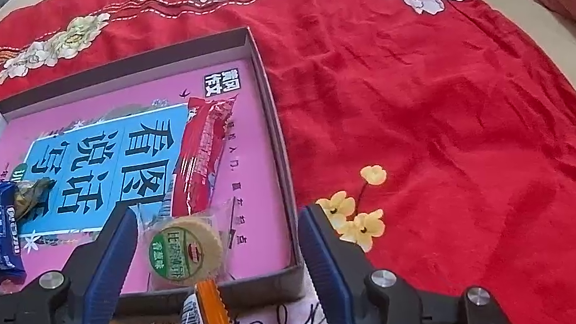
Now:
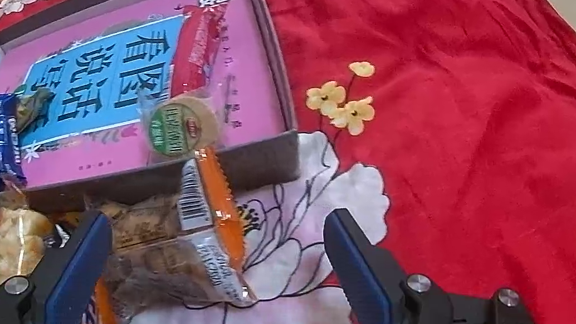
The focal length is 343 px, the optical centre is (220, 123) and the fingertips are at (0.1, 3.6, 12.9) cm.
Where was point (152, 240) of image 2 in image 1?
out of view
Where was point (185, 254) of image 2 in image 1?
out of view
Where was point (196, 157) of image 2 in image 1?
[198, 291]
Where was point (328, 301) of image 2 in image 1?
out of view
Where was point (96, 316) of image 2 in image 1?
out of view
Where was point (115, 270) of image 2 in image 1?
out of view
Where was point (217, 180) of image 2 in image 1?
[218, 314]
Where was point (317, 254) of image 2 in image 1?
out of view
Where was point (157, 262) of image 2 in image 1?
out of view
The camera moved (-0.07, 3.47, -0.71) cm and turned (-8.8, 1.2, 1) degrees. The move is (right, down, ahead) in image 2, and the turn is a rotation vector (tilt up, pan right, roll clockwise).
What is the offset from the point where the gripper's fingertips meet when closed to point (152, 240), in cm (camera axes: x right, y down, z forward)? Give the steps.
Same point in image 1: out of view, so can't triangulate
Depth by eye ≈ 12.6 cm
Right of the camera ≈ -2.6 cm
Down from the camera ≈ 4.6 cm
Offset = (right, down, depth) − fingertips = (-2.6, 4.6, 12.6) − (0.1, 3.6, 12.9) = (-2.7, 1.0, -0.3) cm
Between the fingers? maybe
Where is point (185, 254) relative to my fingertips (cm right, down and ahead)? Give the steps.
Same point in image 1: out of view, so can't triangulate
Depth by eye ≈ 12.3 cm
Right of the camera ≈ -1.3 cm
Down from the camera ≈ 5.0 cm
Offset = (right, down, depth) − fingertips = (-1.3, 5.0, 12.3) − (0.1, 3.6, 12.9) = (-1.4, 1.4, -0.6) cm
Between the fingers? maybe
